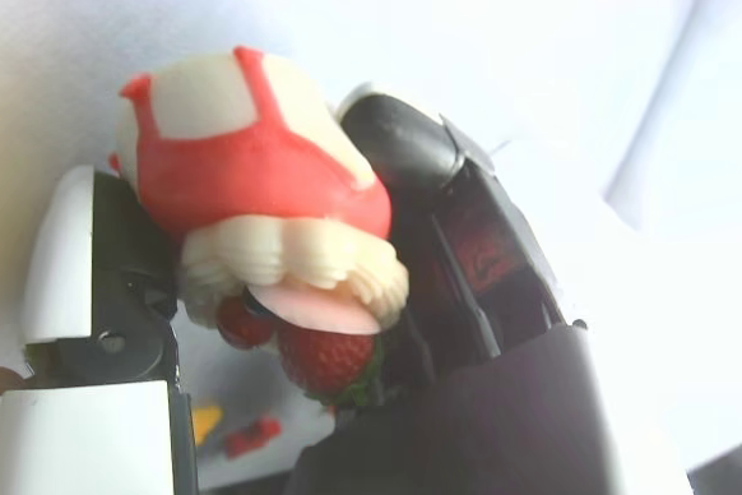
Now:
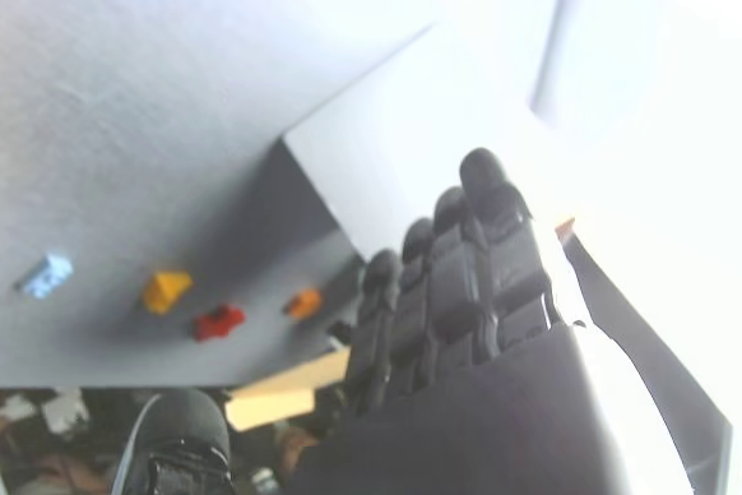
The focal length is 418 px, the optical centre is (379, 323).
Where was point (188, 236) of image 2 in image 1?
[218, 376]
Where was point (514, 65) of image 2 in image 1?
[596, 161]
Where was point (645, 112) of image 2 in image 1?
out of view
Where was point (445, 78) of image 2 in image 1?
[532, 204]
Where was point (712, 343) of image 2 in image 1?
out of view
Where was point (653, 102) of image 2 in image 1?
out of view
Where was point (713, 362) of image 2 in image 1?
out of view
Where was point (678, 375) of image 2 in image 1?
out of view
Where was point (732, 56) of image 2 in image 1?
out of view
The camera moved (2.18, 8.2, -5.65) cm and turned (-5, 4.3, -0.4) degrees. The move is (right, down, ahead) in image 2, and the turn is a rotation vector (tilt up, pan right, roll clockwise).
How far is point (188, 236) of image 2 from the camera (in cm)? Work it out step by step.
Match in image 1: (218, 376)
Lens distortion: small
Corrected for the turn = (218, 376) rotated by (5, -4.3, 0.4) degrees = (182, 339)
Disparity in y = 339 − 236 = 103 px
Pixels from centre = 339 − 323 = 16 px
Depth = (focal length × move down − pixels from centre × move ahead) / disparity = (418 × 8.2 − 16 × (-5.65)) / 103 = (3427.6 − (-90.4)) / 103 = 3518 / 103 = 34.2 cm
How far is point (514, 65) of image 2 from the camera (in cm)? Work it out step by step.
Match in image 1: (596, 161)
Lens distortion: small
Corrected for the turn = (596, 161) rotated by (5, -4.3, 0.4) degrees = (566, 126)
Disparity in y = 126 − 65 = 61 px
Pixels from centre = 126 − 323 = -197 px
Depth = (focal length × move down − pixels from centre × move ahead) / disparity = (418 × 8.2 − (-197) × (-5.65)) / 61 = (3427.6 − 1113.05) / 61 = 2314.55 / 61 = 37.9 cm
